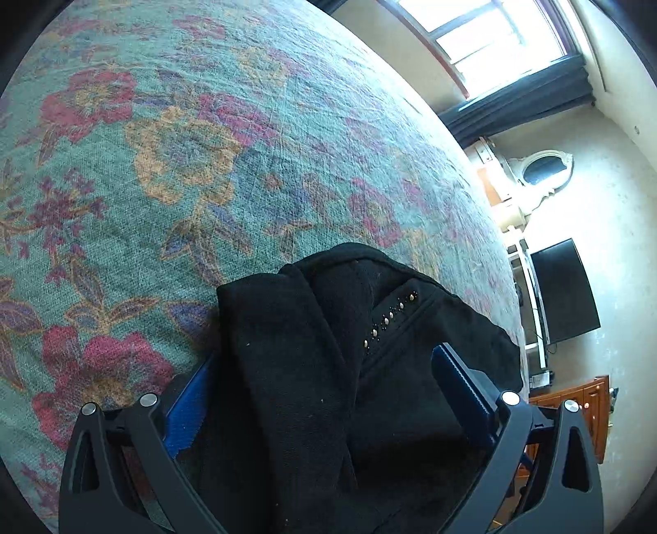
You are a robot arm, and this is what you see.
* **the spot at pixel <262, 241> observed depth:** 5.4 inches.
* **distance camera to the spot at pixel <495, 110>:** 78.6 inches.
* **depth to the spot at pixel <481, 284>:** 18.1 inches.
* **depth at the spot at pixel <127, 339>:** 2.9 inches.
